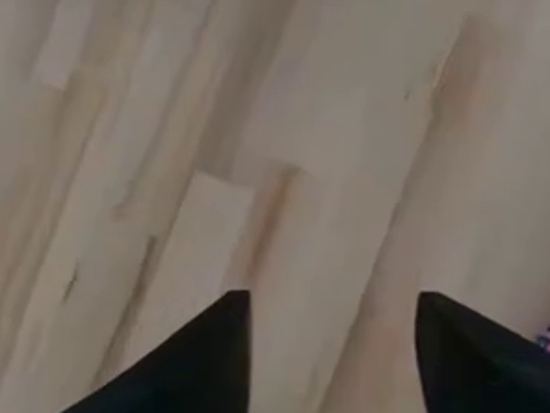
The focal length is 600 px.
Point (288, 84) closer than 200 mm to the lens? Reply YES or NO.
NO
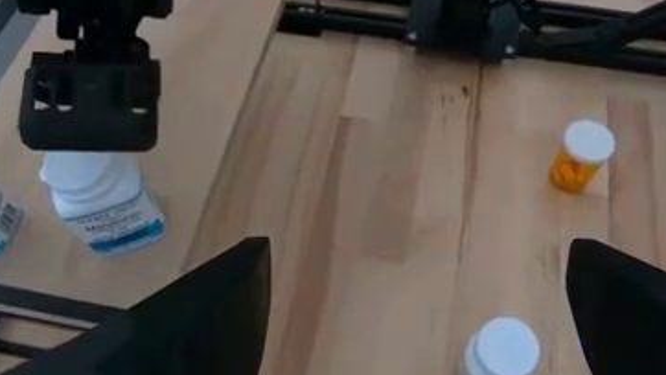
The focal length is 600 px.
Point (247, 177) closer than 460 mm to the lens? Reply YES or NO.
NO
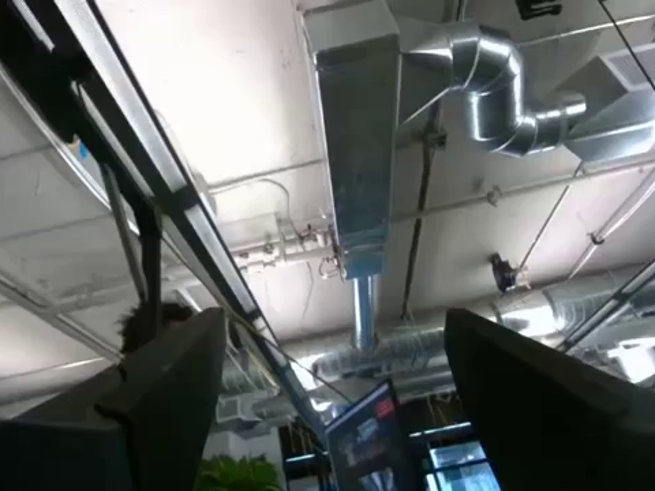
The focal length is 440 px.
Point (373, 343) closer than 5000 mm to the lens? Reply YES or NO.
YES
